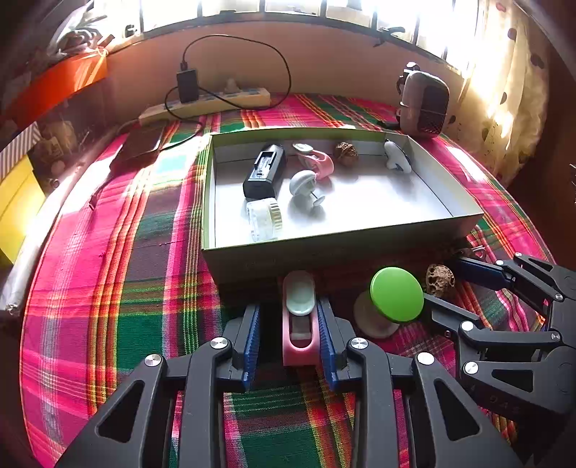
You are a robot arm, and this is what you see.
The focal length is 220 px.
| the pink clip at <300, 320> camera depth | 10.4 centimeters |
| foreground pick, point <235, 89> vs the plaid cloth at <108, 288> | the plaid cloth at <108, 288> |
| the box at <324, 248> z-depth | 12.8 centimeters |
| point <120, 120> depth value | 37.0 centimeters |
